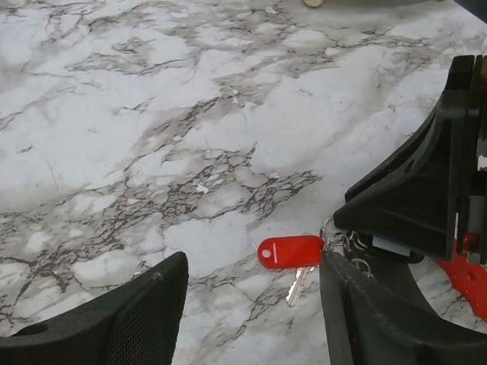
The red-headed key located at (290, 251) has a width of 2.1cm.
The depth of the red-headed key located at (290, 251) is 25.7cm.
